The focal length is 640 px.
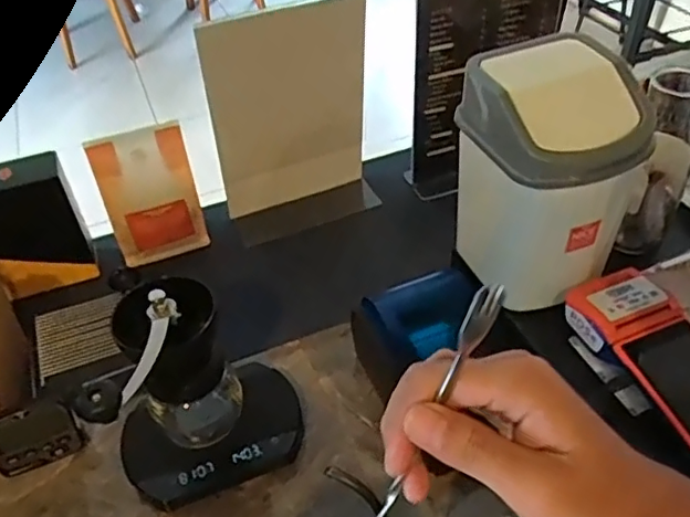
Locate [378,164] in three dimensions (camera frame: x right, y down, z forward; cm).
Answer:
(5.1, -14.4, 97.2)

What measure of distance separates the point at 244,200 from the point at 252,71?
7.66 inches

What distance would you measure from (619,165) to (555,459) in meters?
0.322

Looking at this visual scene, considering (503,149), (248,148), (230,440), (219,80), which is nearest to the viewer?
(503,149)

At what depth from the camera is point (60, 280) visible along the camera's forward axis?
32.17 inches

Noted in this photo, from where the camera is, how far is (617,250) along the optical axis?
68.9 cm

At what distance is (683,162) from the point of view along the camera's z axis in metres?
0.639

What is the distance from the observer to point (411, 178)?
0.952m

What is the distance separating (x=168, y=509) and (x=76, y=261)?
35.9 cm

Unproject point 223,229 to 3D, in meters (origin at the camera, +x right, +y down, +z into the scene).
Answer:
(-0.170, -0.041, 0.895)

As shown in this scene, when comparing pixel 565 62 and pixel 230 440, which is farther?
pixel 230 440

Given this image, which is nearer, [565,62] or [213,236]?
[565,62]

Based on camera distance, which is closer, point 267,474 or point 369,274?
point 267,474

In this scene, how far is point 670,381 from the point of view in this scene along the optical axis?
1.865 feet

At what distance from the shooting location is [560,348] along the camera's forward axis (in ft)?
1.994

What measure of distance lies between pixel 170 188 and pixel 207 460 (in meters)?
0.351

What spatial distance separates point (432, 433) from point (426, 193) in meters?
0.705

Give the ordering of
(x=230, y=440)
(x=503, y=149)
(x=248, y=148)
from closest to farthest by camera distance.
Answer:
(x=503, y=149) → (x=230, y=440) → (x=248, y=148)

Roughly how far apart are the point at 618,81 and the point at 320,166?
0.469m

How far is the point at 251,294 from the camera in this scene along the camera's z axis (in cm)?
88.8

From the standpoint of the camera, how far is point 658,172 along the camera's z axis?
2.194 feet

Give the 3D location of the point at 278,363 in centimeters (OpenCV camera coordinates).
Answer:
(-7.6, 12.0, 72.7)

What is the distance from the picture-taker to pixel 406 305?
64.5 centimetres
